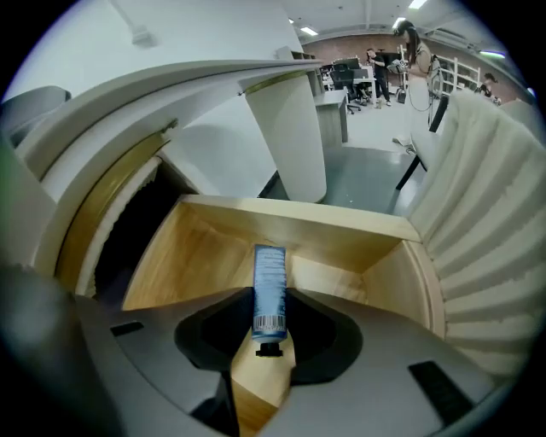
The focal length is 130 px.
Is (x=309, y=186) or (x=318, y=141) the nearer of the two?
(x=318, y=141)

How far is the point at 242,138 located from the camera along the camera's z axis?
73.7 centimetres

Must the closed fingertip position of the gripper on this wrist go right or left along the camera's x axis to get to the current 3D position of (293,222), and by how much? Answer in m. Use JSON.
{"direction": "right", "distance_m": 0.025}

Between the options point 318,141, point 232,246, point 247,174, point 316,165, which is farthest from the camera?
point 247,174

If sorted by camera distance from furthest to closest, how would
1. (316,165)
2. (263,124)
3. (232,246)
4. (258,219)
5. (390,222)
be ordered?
(316,165)
(263,124)
(232,246)
(258,219)
(390,222)

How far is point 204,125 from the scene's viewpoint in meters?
0.521

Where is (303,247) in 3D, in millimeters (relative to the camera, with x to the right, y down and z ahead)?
(35, 24, 135)

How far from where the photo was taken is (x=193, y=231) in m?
0.219

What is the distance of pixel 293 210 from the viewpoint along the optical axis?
94 mm

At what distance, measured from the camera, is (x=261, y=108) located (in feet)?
1.396

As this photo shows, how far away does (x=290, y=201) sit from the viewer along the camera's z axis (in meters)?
0.100

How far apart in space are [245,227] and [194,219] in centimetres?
12.2

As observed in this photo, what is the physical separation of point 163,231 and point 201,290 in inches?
4.70

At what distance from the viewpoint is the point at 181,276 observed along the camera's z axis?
0.693 feet

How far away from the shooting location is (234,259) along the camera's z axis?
21.0 centimetres

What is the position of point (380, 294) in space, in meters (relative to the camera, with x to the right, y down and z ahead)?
(0.097, 0.061, 0.085)

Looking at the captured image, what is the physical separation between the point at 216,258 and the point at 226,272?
0.122 ft

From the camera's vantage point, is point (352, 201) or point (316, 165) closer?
point (316, 165)

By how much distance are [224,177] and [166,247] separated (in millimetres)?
642

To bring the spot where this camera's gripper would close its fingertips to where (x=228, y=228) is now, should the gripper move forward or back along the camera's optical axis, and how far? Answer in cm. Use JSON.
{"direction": "forward", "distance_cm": 9.2}

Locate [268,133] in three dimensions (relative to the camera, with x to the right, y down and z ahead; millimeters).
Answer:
(-11, -418, 524)

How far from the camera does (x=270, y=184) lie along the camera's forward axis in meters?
1.070

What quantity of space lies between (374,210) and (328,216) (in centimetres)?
83.4

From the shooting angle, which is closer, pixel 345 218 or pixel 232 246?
pixel 345 218

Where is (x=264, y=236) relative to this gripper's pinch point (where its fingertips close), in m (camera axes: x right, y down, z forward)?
(0.000, -0.038, 0.051)

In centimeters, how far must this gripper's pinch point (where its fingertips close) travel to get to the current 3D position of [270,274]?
1.2

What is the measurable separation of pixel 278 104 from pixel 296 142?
17.9cm
